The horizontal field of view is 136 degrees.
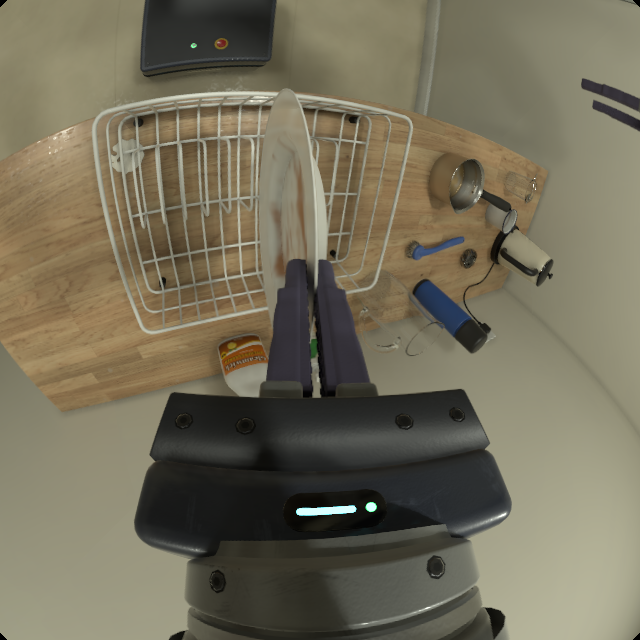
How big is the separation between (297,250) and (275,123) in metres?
0.124

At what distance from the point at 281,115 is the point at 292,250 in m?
0.127

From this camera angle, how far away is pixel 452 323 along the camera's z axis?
0.669m

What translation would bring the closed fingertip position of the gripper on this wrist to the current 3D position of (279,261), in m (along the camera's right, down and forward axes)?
(-0.040, -0.038, 0.142)

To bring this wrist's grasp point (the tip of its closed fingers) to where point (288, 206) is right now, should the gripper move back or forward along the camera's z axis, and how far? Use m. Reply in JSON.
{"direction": "forward", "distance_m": 0.085}

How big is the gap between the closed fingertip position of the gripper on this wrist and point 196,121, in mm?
340

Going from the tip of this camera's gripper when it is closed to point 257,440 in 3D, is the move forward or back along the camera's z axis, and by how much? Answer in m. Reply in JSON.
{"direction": "back", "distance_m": 0.112}

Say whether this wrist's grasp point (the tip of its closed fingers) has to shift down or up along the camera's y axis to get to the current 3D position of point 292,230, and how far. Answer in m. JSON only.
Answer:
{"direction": "up", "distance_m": 0.054}

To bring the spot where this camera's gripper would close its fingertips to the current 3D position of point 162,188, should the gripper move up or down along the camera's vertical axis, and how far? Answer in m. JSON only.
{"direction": "up", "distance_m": 0.165}

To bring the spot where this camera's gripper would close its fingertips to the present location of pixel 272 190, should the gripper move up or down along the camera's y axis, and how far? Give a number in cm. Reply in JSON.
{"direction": "up", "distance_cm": 11.6}

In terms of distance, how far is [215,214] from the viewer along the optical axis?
40.8cm

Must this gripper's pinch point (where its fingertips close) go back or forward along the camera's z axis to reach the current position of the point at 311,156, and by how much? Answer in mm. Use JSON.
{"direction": "back", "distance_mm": 54}

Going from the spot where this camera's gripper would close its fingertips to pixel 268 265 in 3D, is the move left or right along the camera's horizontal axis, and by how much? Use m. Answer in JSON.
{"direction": "left", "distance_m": 0.056}

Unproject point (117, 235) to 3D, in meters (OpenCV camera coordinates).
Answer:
(-0.335, -0.140, 0.343)

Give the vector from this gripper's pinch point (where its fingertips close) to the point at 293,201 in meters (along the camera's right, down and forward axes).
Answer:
(-0.017, -0.078, 0.064)

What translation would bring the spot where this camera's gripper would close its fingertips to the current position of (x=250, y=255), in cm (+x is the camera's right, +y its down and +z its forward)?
(-12.5, -9.2, 32.6)

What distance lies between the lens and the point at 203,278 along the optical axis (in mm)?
476

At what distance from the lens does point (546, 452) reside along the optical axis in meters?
0.509

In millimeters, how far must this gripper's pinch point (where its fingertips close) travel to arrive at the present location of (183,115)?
347

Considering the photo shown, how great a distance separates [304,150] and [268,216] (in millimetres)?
187
